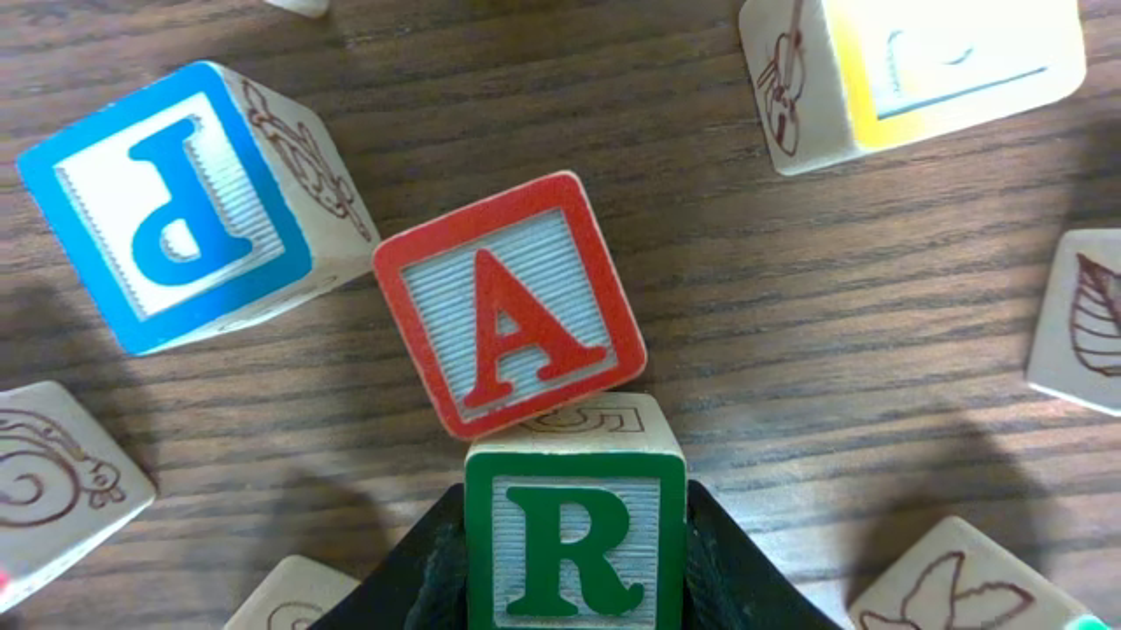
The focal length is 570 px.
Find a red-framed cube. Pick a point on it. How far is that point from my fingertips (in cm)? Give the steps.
Where the fingertips would meet: at (559, 516), depth: about 9.5 cm
Red-framed cube: at (496, 277), depth: about 7.4 cm
Forward = object depth - fingertip depth = 7.4 - 9.5 = -2.1 cm
Right of the fingertips: about -0.8 cm
Down from the fingertips: about -3.9 cm
Distance = sqrt(forward^2 + right^2 + down^2) = sqrt((-2.1)^2 + (-0.8)^2 + (-3.9)^2) = 4.5 cm
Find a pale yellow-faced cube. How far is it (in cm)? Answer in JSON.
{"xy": [881, 72], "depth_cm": 7.1}
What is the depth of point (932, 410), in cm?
10.8
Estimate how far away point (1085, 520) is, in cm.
11.0
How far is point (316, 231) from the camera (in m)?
0.08
